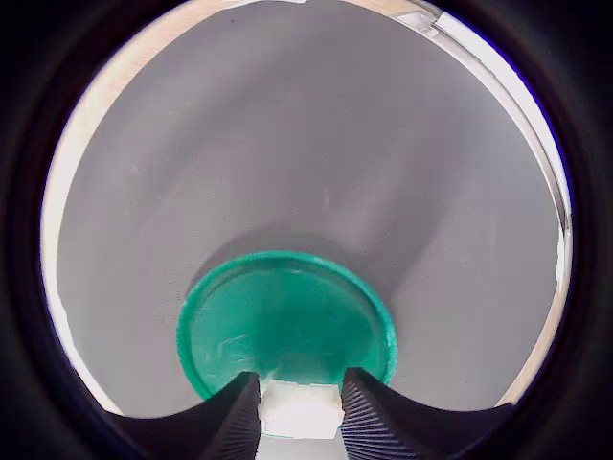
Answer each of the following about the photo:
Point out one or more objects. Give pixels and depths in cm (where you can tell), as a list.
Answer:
- green lid (286,326): 9.3 cm
- white terminal (300,409)

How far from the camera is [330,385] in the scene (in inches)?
3.53

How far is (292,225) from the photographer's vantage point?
95 mm

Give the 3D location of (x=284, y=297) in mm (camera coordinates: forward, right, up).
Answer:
(93, -8, -21)

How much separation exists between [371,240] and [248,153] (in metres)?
0.055

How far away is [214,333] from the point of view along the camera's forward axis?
3.64 inches

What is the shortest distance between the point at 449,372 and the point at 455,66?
0.179m

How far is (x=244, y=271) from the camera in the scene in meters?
0.092

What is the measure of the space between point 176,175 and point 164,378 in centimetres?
9.8

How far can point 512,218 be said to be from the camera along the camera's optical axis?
0.319 ft

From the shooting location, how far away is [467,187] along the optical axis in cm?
9.7

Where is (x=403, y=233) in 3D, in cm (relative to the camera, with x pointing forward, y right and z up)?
(9.6, 3.5, 0.2)

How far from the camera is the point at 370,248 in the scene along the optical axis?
0.096m

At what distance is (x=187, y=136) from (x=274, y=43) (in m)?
0.066

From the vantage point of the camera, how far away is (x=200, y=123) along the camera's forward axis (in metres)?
0.096
